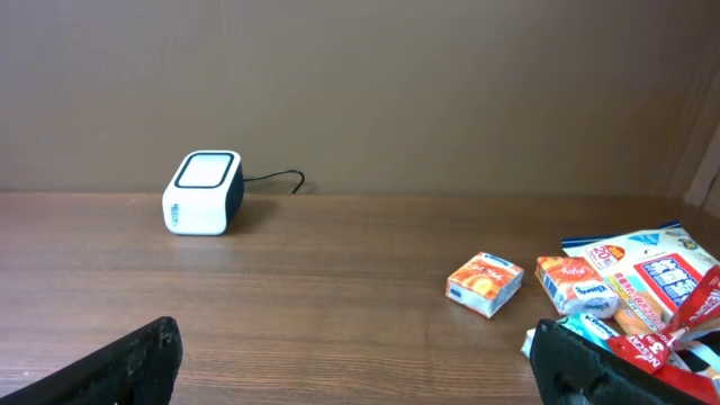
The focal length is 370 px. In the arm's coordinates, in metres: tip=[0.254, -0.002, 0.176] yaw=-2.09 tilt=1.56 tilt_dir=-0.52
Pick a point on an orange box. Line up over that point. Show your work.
Orange box: pixel (485, 284)
Where the gripper would land: below the picture
Offset right in the picture: about 0.128 m
Offset up in the picture: about 0.226 m
Picture right, in the arm's axes = (cos(yaw), sin(yaw)) = (cos(-2.09), sin(-2.09)) = (-0.496, -0.868)
Picture up, in the arm's axes = (-sin(yaw), cos(yaw)) = (0.868, -0.496)
Move = offset right * picture right + offset up * picture up = 0.128 * (-0.496, -0.868) + 0.226 * (0.868, -0.496) = (0.133, -0.223) m
New position = tip + move = (0.254, -0.002) + (0.133, -0.223) = (0.387, -0.225) m
Length of the move = sqrt(0.133^2 + (-0.223)^2) = 0.260 m
Lined up before moving (within 0.02 m)? 0.260 >= 0.02, so no
